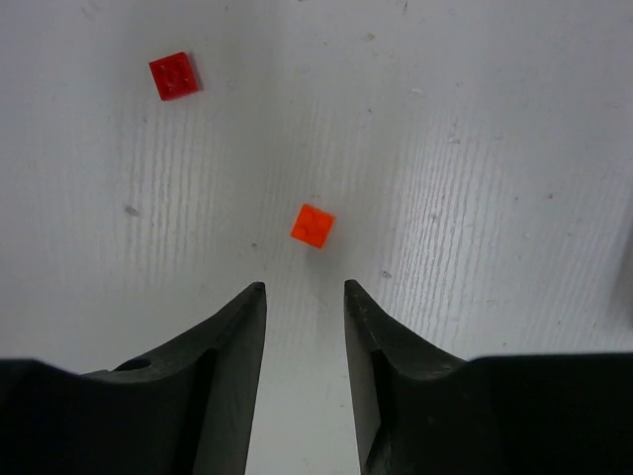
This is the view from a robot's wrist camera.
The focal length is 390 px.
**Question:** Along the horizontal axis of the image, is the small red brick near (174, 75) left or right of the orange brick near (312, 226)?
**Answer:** left

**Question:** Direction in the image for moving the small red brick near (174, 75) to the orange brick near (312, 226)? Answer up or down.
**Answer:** down

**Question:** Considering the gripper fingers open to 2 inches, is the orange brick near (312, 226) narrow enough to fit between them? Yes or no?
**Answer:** yes

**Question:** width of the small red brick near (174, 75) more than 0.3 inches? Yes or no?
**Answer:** yes

